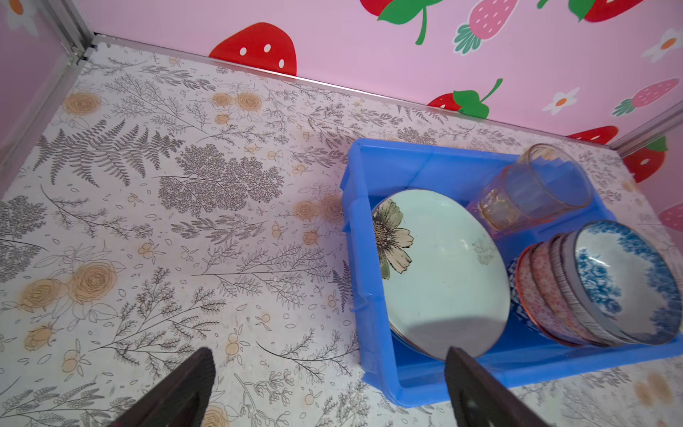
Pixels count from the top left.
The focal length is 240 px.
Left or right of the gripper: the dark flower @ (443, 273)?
Confirmed: right.

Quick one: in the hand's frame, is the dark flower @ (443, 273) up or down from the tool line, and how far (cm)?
The up/down move of the end effector in its own frame that lines it up with the dark flower @ (443, 273) is 10.3 cm down.

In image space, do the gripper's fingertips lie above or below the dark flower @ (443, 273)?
In the image, the gripper's fingertips are below the dark flower @ (443, 273).

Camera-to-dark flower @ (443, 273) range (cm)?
The camera is 30.8 cm from the dark flower @ (443, 273).

